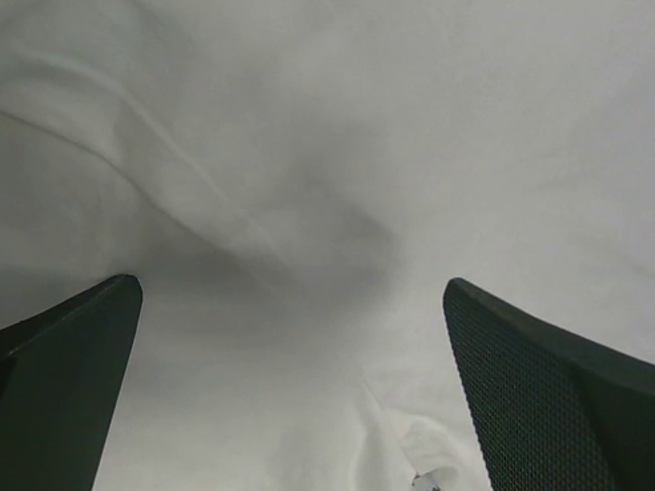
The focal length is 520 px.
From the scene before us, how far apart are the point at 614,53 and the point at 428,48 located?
6.6cm

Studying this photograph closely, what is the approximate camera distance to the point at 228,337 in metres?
0.167

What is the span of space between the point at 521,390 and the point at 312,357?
89 mm

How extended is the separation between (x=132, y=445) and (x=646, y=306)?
8.17 inches

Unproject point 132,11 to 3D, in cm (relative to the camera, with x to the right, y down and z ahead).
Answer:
(-4.7, -5.7, 12.1)

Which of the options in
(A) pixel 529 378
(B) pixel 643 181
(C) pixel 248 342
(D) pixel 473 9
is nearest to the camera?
(A) pixel 529 378

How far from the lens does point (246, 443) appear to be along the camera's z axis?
0.187 m

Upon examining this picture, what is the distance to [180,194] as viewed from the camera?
0.143m

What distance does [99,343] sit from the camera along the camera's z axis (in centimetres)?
12.0

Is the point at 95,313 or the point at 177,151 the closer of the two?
the point at 95,313

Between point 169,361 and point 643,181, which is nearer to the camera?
point 169,361

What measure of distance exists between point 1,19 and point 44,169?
3.7cm

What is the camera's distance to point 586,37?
0.537 ft

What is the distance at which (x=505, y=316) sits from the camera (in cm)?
11.4

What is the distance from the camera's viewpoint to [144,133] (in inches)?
5.26

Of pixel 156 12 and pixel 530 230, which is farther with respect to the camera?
pixel 530 230

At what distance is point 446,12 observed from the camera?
0.146 m

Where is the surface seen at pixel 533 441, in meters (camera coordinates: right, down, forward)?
(0.037, 0.036, 0.099)

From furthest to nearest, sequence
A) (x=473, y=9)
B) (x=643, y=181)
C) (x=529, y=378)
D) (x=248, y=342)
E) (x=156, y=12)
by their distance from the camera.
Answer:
(x=643, y=181), (x=248, y=342), (x=473, y=9), (x=156, y=12), (x=529, y=378)

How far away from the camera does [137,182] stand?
138 millimetres

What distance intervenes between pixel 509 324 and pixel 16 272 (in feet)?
0.412

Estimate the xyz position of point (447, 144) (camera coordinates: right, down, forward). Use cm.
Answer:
(3.7, -3.1, 16.4)
